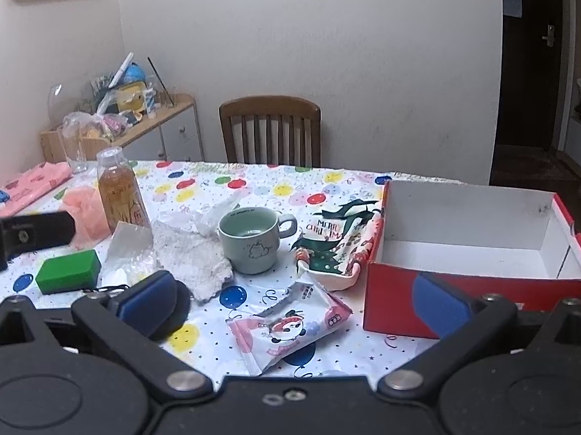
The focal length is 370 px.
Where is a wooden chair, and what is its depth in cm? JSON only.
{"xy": [272, 136], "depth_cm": 154.0}
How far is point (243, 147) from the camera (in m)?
1.585
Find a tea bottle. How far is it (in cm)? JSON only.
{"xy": [119, 193], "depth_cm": 52.6}
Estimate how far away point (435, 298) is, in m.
0.110
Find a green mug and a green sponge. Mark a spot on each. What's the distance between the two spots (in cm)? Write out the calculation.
Green mug: at (250, 240), depth ≈ 49.1 cm
Green sponge: at (67, 271), depth ≈ 49.5 cm
Offset in the image plane ≈ 30.8 cm
Depth offset = 49.5 − 49.1 = 0.4 cm
Distance = √(offset in the image plane² + depth offset²) = √(30.8² + 0.4²) = 30.8 cm
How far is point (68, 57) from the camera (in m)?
1.170
